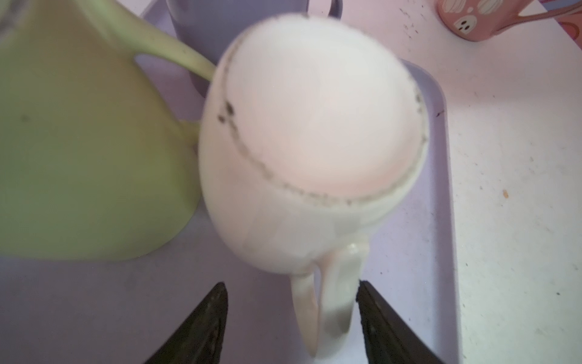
closest to claw, the pink mug @ [476, 19] or the lilac tray @ [81, 312] = lilac tray
the green mug @ [100, 183] left-right offset relative to the gripper (centimetres; count right as positive) = -5.6
Up/down to aim the gripper at the white mug @ [314, 132] (camera frame) = up
Up or down in image to aim the jaws at the green mug @ [100, 183] = up
